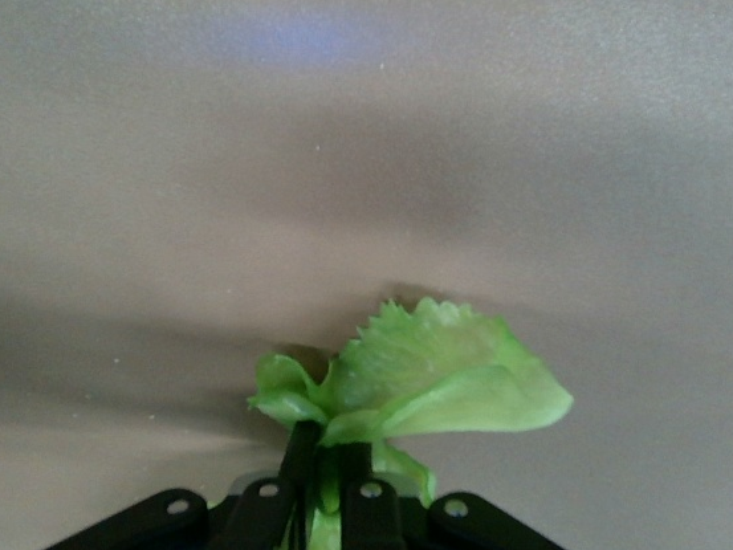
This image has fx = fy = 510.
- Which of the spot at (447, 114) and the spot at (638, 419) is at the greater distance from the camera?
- the spot at (638, 419)
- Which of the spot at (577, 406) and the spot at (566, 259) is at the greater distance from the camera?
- the spot at (577, 406)
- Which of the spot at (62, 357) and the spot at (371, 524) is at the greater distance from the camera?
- the spot at (62, 357)
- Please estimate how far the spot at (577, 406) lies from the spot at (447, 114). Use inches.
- 4.2 inches
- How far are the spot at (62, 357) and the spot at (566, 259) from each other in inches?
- 6.0 inches
